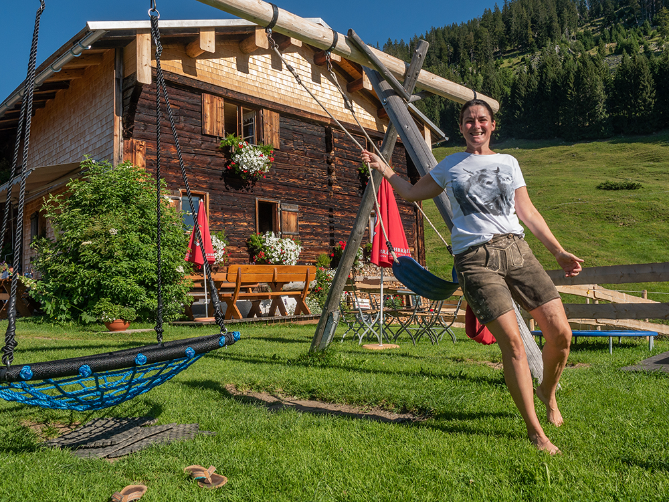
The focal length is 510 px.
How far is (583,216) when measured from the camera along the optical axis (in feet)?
113

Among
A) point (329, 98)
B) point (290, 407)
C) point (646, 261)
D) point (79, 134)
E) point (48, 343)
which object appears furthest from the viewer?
point (646, 261)

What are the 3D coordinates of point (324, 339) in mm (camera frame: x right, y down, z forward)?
(-105, 959, 5473)

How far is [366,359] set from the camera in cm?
546

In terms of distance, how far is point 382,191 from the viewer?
24.6ft

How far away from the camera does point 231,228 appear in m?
13.3

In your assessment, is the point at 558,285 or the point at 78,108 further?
the point at 78,108

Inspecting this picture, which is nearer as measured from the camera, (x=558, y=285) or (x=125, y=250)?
(x=558, y=285)

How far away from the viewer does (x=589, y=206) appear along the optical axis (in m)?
36.4

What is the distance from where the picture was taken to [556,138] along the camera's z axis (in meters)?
71.6

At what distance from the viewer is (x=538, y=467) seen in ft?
7.50

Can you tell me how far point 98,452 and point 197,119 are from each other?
11.2 meters

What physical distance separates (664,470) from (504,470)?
0.70 m

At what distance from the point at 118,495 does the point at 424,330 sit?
6.25m

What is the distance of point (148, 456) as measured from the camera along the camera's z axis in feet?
8.46

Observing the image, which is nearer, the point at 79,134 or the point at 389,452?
the point at 389,452

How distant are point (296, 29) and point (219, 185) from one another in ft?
28.7

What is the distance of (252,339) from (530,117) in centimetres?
7561

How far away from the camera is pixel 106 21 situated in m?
10.4

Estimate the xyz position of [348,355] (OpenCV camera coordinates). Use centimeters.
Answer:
(17, 123, 596)

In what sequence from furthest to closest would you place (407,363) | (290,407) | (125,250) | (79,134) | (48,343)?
(79,134)
(125,250)
(48,343)
(407,363)
(290,407)

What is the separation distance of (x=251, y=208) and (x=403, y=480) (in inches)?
474

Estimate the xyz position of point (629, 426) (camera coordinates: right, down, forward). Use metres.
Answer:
(1.69, 1.01, 2.91)
